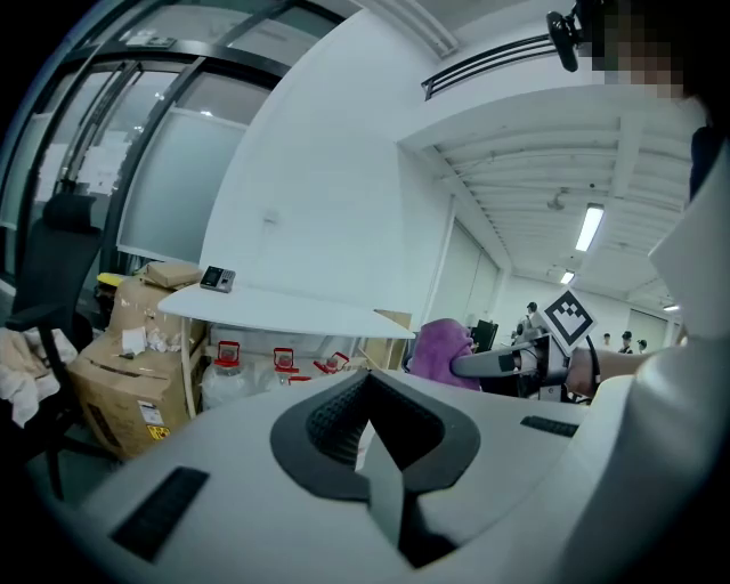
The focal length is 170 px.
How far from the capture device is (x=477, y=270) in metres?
3.488

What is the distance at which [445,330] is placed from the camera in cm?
22.5

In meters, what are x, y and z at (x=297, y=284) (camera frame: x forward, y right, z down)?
(1.227, -0.525, -0.043)

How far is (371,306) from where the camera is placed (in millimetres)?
1681

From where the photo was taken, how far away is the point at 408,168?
161.7cm

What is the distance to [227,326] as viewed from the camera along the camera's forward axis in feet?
2.450

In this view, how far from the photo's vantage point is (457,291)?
3.066m

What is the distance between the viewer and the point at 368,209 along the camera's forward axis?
1447 mm

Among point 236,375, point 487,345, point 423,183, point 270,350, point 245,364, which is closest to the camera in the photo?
point 236,375

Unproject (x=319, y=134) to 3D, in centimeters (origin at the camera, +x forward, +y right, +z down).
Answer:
(104.9, -37.5, -123.1)

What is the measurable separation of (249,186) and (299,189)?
1.139ft

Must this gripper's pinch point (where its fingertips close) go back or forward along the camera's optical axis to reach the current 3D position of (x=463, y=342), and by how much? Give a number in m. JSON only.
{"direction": "forward", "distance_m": 0.103}

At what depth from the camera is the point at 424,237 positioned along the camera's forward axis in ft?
6.508

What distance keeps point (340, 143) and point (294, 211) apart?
0.721m

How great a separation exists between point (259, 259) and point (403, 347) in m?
1.849

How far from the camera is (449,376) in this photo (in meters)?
0.204

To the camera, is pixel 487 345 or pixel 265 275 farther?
pixel 487 345

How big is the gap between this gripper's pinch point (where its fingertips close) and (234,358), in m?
0.894

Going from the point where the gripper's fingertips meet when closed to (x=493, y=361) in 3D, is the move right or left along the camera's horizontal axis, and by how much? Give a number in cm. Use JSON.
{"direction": "right", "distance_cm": 14.4}

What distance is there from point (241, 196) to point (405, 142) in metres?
1.611

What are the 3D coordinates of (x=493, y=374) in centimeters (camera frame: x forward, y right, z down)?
(17.0, 15.3, 10.3)

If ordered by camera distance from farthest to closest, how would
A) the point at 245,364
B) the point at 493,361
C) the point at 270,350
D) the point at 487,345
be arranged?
1. the point at 487,345
2. the point at 270,350
3. the point at 245,364
4. the point at 493,361

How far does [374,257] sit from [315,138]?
112.5 centimetres

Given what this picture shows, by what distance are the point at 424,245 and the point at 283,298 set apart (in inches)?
66.44

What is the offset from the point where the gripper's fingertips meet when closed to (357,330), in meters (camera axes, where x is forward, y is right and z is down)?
(0.707, -0.057, 0.140)

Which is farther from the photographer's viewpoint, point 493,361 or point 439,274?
point 439,274

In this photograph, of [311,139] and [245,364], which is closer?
[245,364]
